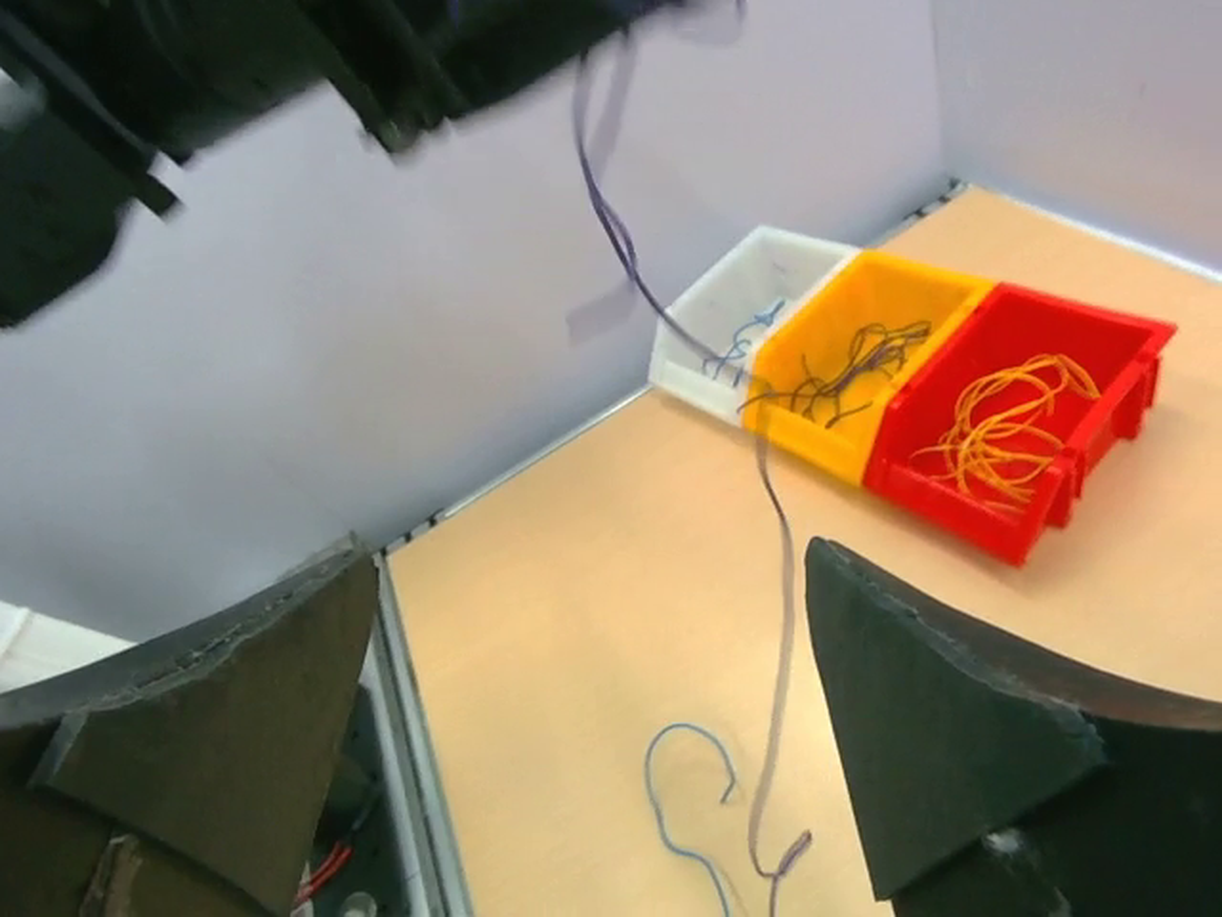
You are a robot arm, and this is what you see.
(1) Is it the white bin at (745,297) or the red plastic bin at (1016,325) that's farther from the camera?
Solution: The white bin
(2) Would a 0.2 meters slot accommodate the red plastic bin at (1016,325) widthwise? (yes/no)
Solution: Yes
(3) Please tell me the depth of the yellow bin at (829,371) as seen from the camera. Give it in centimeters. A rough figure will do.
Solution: Approx. 66 centimeters
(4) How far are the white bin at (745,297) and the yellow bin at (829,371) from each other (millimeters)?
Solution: Approx. 134 millimeters
